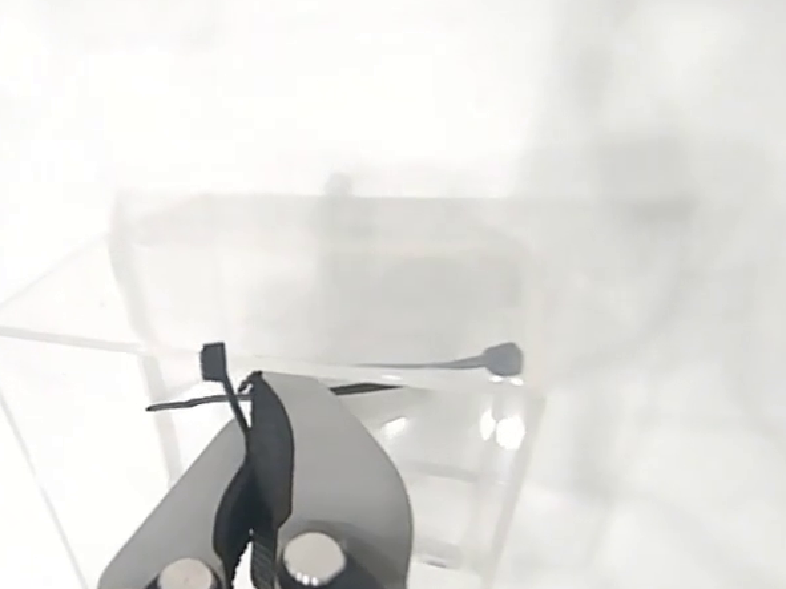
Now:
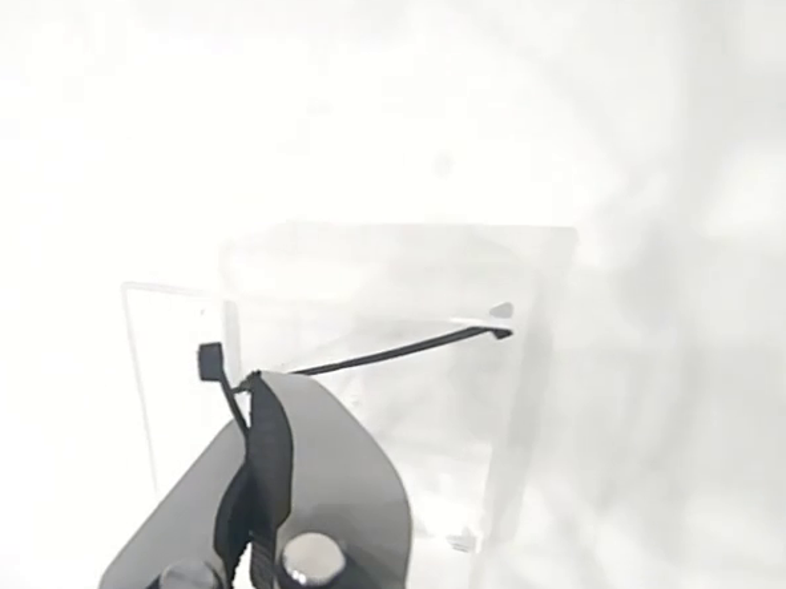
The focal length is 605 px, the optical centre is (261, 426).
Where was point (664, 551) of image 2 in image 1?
[670, 555]
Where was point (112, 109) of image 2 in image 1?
out of view
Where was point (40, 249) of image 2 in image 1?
out of view
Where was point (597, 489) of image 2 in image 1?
[596, 496]
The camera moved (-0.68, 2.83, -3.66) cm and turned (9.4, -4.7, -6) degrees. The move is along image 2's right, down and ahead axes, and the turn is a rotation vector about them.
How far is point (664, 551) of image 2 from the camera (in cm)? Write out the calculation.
Match in image 1: (670, 555)
Lens distortion: small
With the camera's turn undone = (670, 555) rotated by (-9.4, 4.7, 6) degrees = (751, 727)
Shift in y = 727 − 551 = 176 px
Pixels from centre = 727 − 426 = 301 px
Depth = (focal length × move down − pixels from centre × move ahead) / shift = (605 × 2.83 − 301 × (-3.66)) / 176 = (1712.15 − (-1101.66)) / 176 = 2813.81 / 176 = 16.0 cm
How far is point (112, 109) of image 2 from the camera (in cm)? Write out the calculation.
Match in image 1: out of view, so can't triangulate
Estimated depth ≈ 17.2 cm
